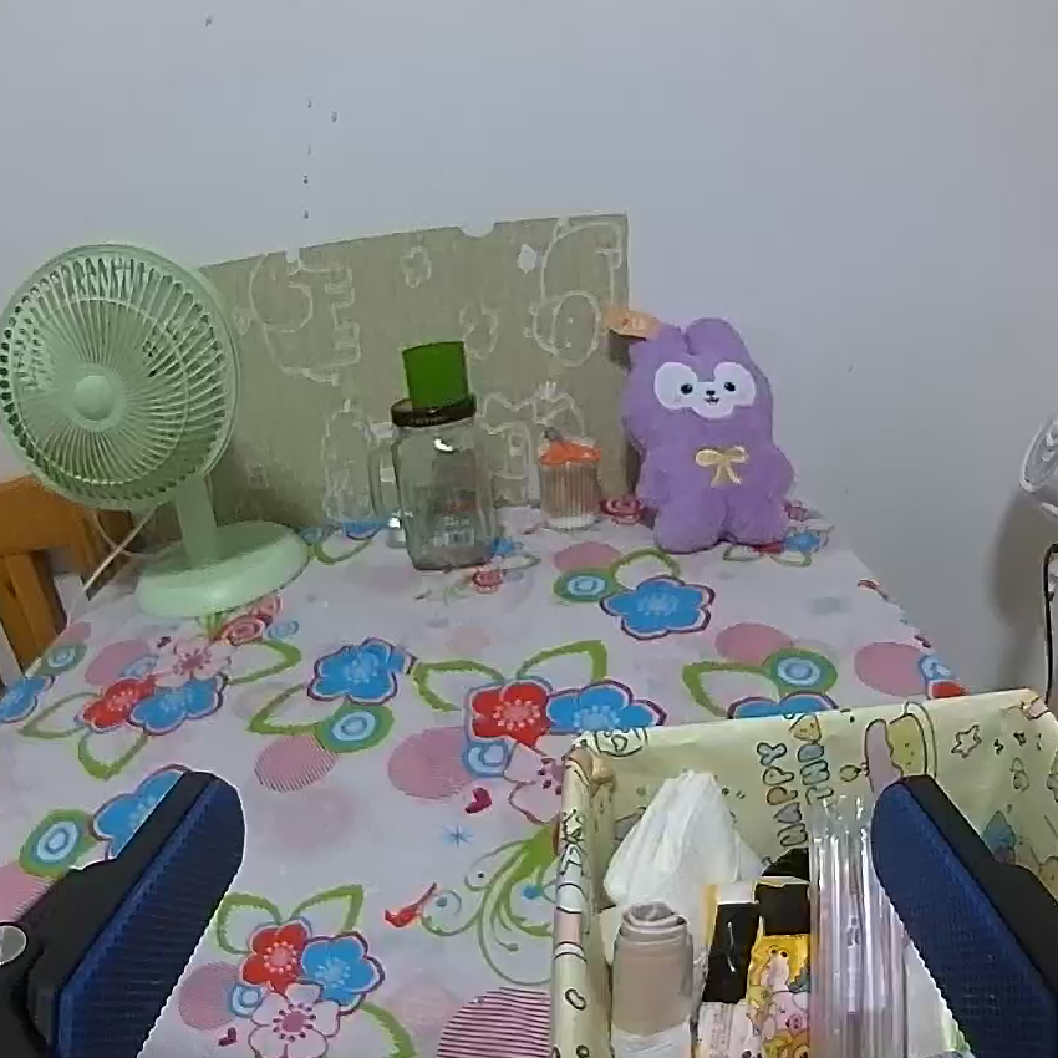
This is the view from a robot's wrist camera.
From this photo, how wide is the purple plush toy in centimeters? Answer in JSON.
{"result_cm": 11.9}

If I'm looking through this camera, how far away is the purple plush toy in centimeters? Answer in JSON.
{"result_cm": 62.1}

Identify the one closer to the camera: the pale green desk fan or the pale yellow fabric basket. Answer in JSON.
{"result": "pale yellow fabric basket"}

